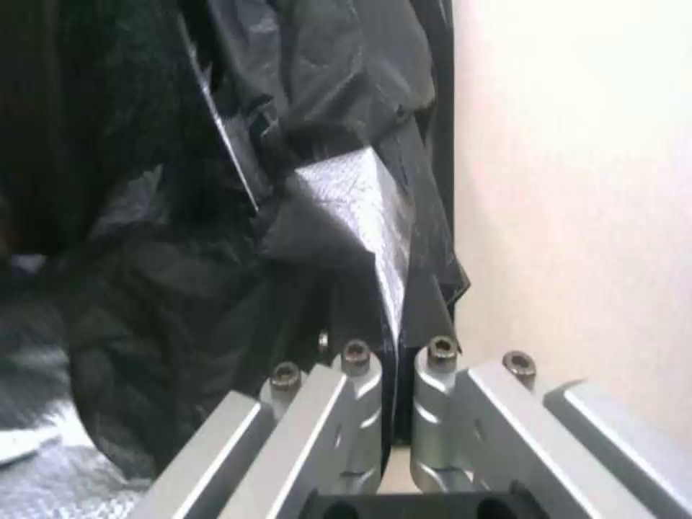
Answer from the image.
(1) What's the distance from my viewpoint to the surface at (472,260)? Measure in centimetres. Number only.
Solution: 28.2
